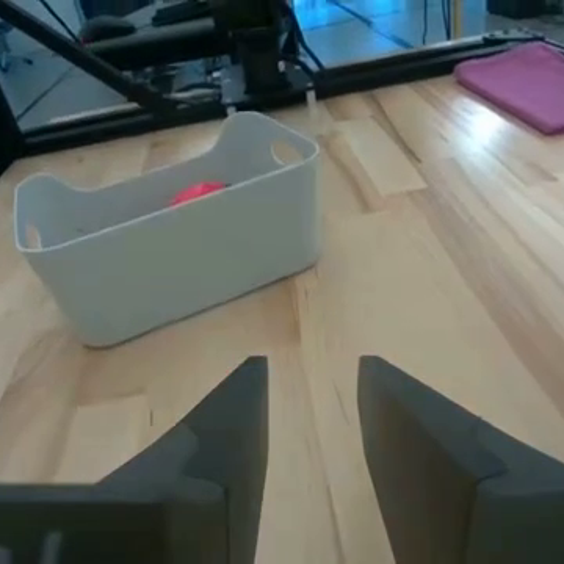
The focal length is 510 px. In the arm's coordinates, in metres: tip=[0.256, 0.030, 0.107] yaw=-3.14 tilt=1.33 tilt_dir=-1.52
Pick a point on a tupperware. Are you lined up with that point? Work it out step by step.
Tupperware: pixel (173, 235)
Spot straight below the gripper: below the image
Error right in the image ≈ -0.081 m
Error up in the image ≈ 0.183 m
Image right, in the arm's axes = (cos(yaw), sin(yaw)) = (cos(-3.14), sin(-3.14)) = (-1.000, -0.002)
Image up, in the arm's axes = (-sin(yaw), cos(yaw)) = (0.002, -1.000)
Move = error right × image right + error up × image up = -0.081 × (-1.000, -0.002) + 0.183 × (0.002, -1.000) = (0.081, -0.183) m
Target = tip + move = (0.256, 0.030) + (0.081, -0.183) = (0.337, -0.153) m
Length of the move = √(0.081² + (-0.183)²) = 0.200 m
Lined up (within 0.02 m)? 0.200 ≥ 0.02, so no
